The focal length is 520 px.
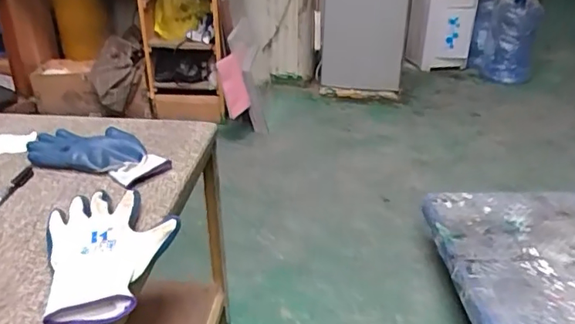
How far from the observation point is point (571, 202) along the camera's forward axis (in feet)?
4.546

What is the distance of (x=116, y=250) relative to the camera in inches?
22.42

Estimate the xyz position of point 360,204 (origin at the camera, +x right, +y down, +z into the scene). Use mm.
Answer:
(236, 137, 1689)

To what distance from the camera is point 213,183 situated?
3.205 feet

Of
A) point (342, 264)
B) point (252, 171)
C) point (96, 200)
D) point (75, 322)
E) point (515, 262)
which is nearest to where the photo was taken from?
point (75, 322)

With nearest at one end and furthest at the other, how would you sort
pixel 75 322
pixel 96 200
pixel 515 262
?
pixel 75 322
pixel 96 200
pixel 515 262

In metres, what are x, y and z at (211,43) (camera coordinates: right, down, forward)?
(-0.291, -0.452, 2.018)

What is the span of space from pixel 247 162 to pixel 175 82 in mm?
599

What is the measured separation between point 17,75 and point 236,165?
67.9 centimetres

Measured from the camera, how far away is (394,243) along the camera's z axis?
1.489m

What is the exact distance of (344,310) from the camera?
4.015ft

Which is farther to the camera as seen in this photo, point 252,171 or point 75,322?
point 252,171

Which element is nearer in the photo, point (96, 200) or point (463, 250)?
point (96, 200)

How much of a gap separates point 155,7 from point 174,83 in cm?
29.7

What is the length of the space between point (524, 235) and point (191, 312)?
802 mm

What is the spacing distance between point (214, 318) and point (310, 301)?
0.957 ft

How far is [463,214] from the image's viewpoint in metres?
1.320

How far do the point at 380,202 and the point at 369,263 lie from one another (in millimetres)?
259

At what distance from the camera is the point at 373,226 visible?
1588mm

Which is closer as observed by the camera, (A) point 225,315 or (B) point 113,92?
(A) point 225,315

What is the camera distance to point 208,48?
2.029m

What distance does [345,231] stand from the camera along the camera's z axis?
1634 mm

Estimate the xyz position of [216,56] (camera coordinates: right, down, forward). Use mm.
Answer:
(-274, -407, 2044)
